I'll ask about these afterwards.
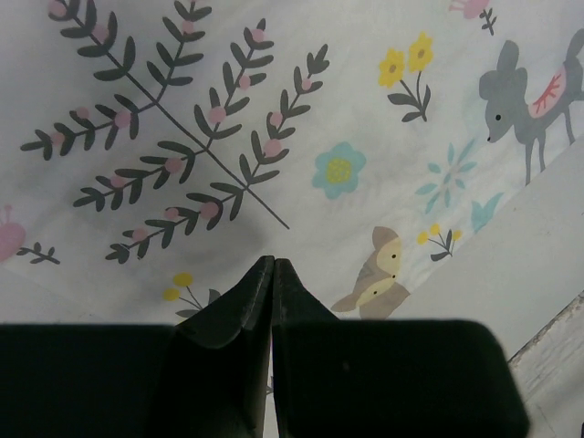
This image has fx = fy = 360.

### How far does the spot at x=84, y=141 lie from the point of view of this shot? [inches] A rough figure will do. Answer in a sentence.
The spot at x=84, y=141 sits 4in from the camera.

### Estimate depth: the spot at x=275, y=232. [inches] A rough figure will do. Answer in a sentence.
In this image, the depth of the spot at x=275, y=232 is roughly 6in.

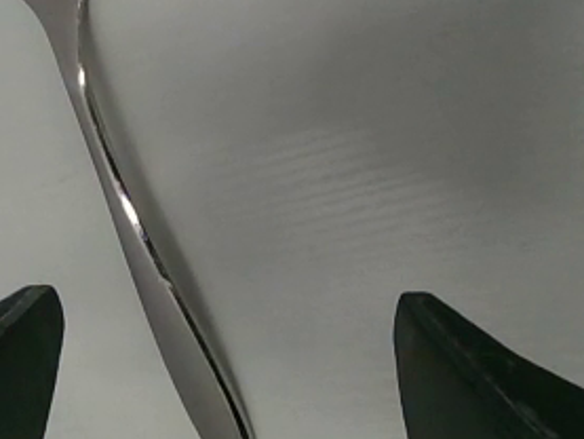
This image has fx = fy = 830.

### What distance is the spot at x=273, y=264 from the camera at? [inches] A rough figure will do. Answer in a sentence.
The distance between the lens and the spot at x=273, y=264 is 8in.

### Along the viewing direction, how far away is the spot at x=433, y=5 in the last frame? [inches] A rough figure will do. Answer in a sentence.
The estimated depth of the spot at x=433, y=5 in the last frame from the camera is 6in.

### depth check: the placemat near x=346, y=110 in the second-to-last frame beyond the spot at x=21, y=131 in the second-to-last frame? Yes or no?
Yes

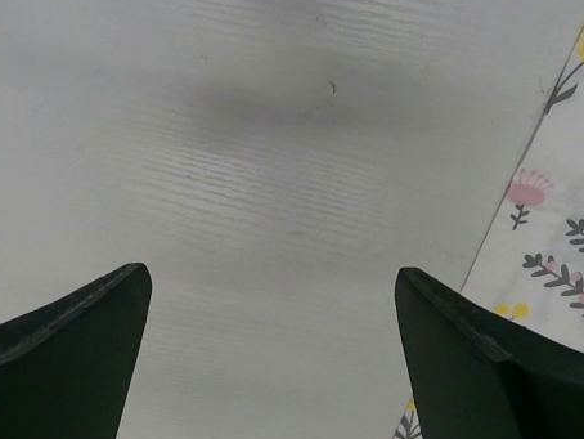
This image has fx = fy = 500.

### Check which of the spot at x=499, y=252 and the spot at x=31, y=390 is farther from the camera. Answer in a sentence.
In terms of distance to the camera, between the spot at x=499, y=252 and the spot at x=31, y=390 the larger belongs to the spot at x=499, y=252.

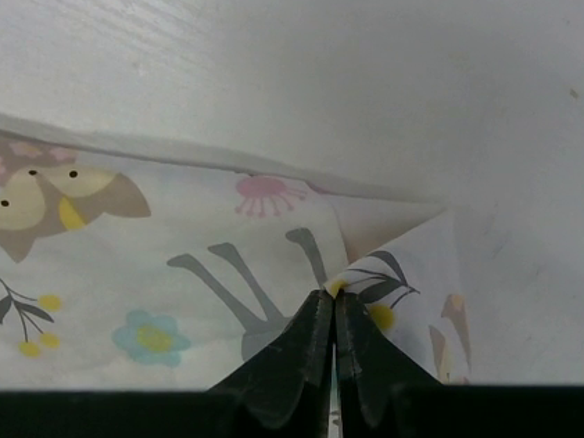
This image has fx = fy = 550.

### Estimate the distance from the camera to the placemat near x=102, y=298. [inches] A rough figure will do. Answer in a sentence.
The camera sees the placemat near x=102, y=298 at a depth of 8in.

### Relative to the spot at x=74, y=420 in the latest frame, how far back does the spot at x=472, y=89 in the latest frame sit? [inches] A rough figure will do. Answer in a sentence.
Subtracting the depth of the spot at x=74, y=420 in the latest frame from that of the spot at x=472, y=89 in the latest frame gives 6in.

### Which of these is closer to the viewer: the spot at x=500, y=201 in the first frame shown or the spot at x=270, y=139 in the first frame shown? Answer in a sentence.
Between the spot at x=270, y=139 in the first frame shown and the spot at x=500, y=201 in the first frame shown, the nearer to the camera turns out to be the spot at x=270, y=139 in the first frame shown.

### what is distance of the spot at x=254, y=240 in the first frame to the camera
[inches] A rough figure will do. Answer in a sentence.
The spot at x=254, y=240 in the first frame lies at roughly 6in from the camera.

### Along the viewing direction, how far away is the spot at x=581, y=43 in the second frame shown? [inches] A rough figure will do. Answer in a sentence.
Seen from the camera, the spot at x=581, y=43 in the second frame shown lies at a depth of 6in.

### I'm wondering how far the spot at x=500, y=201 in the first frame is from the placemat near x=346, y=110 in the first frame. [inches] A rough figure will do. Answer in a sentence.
In the real scene, the placemat near x=346, y=110 in the first frame and the spot at x=500, y=201 in the first frame are separated by 5in, point to point.

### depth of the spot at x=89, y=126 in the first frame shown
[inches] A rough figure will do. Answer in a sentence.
The distance from the camera to the spot at x=89, y=126 in the first frame shown is 4in.

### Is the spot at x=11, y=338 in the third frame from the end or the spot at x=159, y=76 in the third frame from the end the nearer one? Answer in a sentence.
Between the spot at x=159, y=76 in the third frame from the end and the spot at x=11, y=338 in the third frame from the end, the nearer to the camera turns out to be the spot at x=11, y=338 in the third frame from the end.

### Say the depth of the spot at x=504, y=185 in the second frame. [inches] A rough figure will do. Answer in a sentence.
The spot at x=504, y=185 in the second frame appears at a camera distance of 7in.

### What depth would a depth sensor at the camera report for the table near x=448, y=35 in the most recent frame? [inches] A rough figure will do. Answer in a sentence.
The scene depth at the table near x=448, y=35 in the most recent frame is 7in.

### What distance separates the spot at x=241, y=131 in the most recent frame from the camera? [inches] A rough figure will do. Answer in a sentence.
The camera sees the spot at x=241, y=131 in the most recent frame at a depth of 7in.

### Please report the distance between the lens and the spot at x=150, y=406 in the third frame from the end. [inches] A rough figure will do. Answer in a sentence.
From where the picture was taken, the spot at x=150, y=406 in the third frame from the end is about 9in away.

